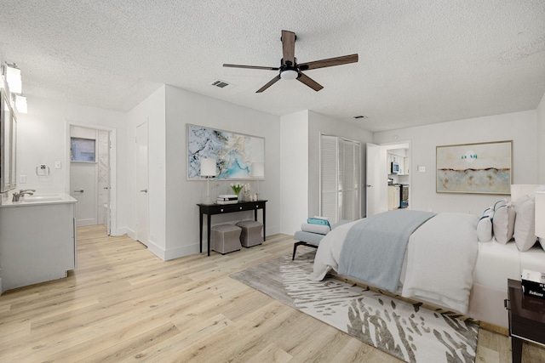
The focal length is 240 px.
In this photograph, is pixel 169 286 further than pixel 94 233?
No

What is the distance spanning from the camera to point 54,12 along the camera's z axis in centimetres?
201

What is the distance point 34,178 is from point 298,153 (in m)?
4.66

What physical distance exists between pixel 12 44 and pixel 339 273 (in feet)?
13.3

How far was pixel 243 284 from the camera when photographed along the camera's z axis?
2723 millimetres

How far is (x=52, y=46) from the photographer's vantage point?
8.29 ft

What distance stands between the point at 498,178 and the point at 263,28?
5.89 metres

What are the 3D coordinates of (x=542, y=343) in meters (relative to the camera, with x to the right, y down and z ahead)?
(1.28, 0.77, 1.15)

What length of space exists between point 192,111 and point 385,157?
221 inches

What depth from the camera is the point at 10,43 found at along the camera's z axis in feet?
8.07

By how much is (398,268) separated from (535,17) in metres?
2.43

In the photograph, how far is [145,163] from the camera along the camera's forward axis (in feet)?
13.7

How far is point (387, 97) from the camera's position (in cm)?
409

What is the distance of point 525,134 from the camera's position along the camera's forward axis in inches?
193

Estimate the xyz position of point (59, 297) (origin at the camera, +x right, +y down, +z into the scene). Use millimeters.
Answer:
(-2149, 1167, 2451)

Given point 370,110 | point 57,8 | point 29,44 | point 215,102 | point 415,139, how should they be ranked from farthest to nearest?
point 415,139 → point 370,110 → point 215,102 → point 29,44 → point 57,8

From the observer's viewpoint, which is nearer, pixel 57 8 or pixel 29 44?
pixel 57 8

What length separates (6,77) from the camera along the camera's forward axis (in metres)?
2.65

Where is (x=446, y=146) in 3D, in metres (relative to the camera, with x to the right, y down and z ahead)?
(4.15, -0.83, 5.79)

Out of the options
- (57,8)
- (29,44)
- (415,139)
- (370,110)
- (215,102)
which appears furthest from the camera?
(415,139)

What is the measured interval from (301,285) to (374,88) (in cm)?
302

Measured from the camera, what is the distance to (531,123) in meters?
4.83

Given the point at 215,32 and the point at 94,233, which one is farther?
the point at 94,233
